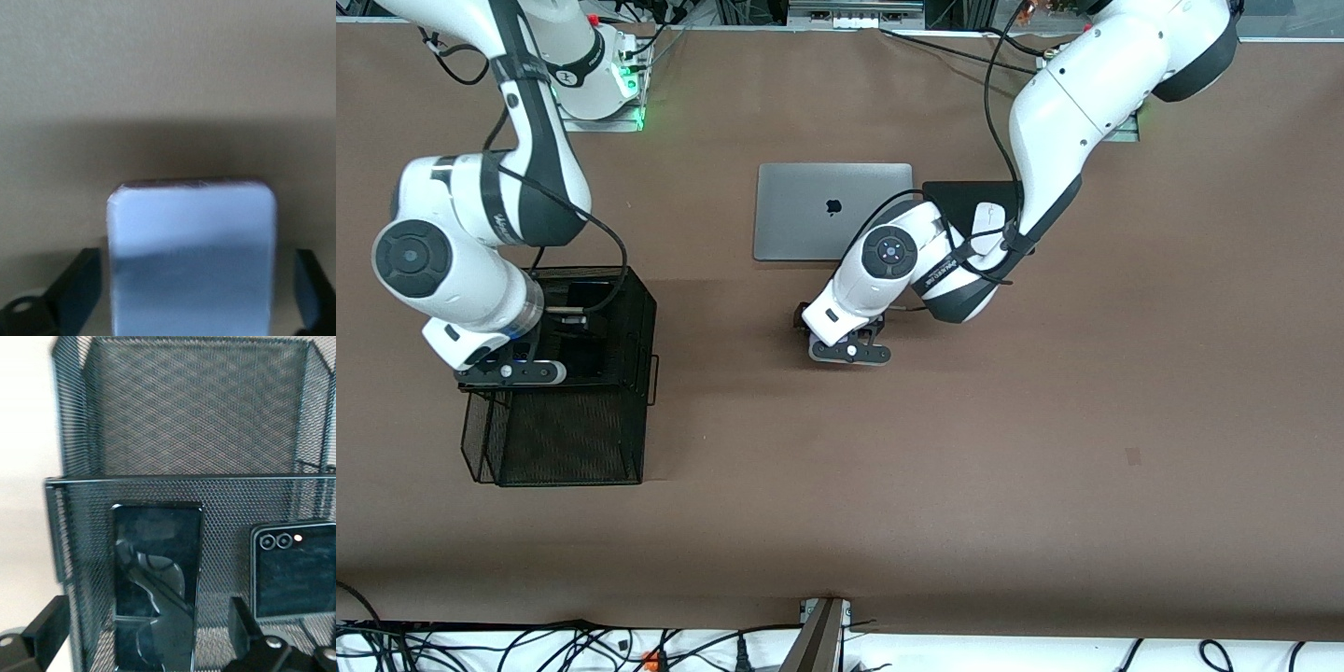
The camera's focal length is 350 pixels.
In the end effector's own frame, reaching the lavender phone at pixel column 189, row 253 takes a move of zero inches left, one inch up and one inch back.
